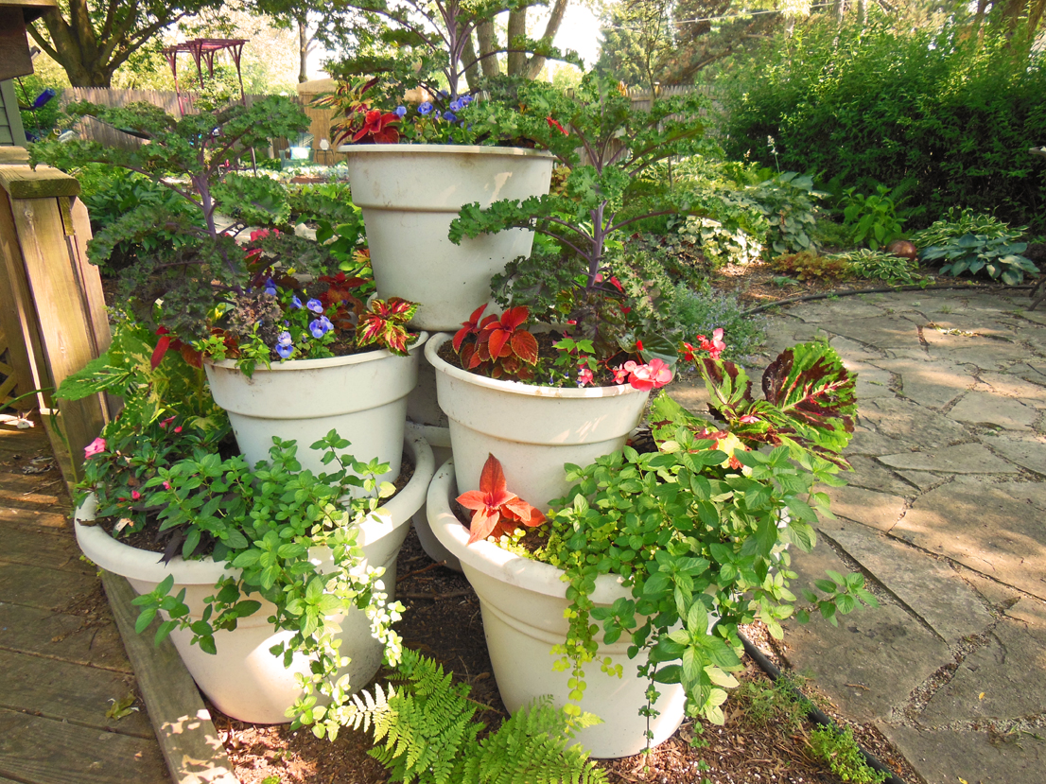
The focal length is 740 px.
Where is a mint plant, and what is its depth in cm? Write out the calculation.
Location: (706, 523)
Opposite edges: (574, 707), (831, 350)
Size in pixels = sqrt((831 - 574)**2 + (707 - 350)**2) = 440 px
Physical size ~ 56.6 cm
Distance from the camera = focal length * physical size / size in pixels = 740 * 56.6 / 440 = 95.2 cm
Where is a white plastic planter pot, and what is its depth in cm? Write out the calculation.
Location: (254, 635)
Opposite edges: (148, 633), (392, 576)
Size in pixels = sqrt((392 - 148)**2 + (633 - 576)**2) = 251 px
Physical size ~ 37.4 cm
Distance from the camera = focal length * physical size / size in pixels = 740 * 37.4 / 251 = 110.3 cm
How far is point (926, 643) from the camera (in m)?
1.278
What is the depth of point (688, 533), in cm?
95.3
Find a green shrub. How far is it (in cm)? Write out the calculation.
Location: (984, 257)
Opposite edges: (924, 250), (1037, 268)
Size in pixels = sqrt((1037 - 924)**2 + (268 - 250)**2) = 114 px
Physical size ~ 53.9 cm
Distance from the camera = focal length * physical size / size in pixels = 740 * 53.9 / 114 = 349.9 cm
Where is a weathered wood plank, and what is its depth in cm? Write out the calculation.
Location: (60, 316)
Opposite edges: (37, 199), (75, 479)
Size in pixels = sqrt((75 - 37)**2 + (479 - 199)**2) = 283 px
Physical size ~ 54.4 cm
Distance from the camera = focal length * physical size / size in pixels = 740 * 54.4 / 283 = 142.2 cm
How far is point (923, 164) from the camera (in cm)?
398.1
